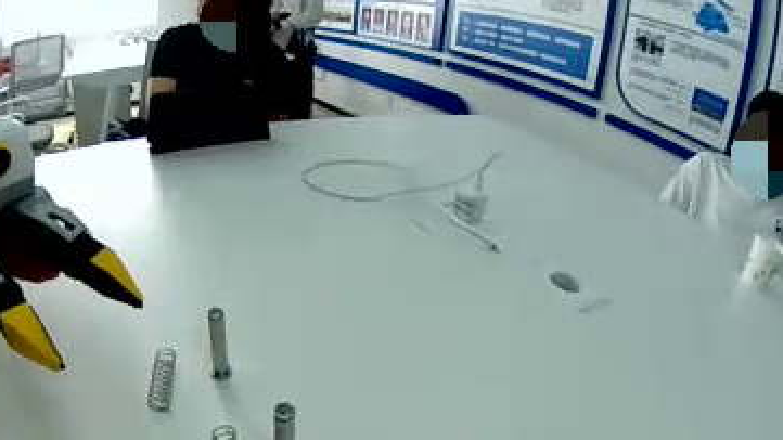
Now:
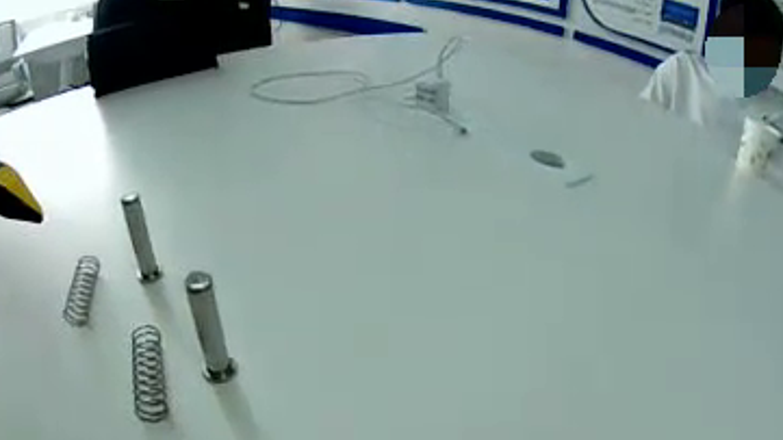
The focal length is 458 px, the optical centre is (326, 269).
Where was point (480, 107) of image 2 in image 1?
[510, 216]
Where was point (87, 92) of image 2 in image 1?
[143, 145]
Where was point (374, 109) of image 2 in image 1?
[415, 212]
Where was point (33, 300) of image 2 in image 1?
[113, 376]
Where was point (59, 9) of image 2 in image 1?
[109, 29]
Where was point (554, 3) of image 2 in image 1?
[589, 84]
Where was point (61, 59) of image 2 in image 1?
[109, 86]
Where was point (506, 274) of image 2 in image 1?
[514, 398]
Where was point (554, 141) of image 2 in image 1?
[573, 262]
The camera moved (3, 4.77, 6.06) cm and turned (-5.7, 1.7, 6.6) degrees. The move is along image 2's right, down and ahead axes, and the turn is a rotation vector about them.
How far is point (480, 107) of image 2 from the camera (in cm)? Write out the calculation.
Match in image 1: (510, 216)
Lens distortion: too large to triangulate
Estimated depth ≈ 55.3 cm
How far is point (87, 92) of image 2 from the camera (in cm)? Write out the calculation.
Match in image 1: (143, 145)
Lens distortion: too large to triangulate
Estimated depth ≈ 69.9 cm
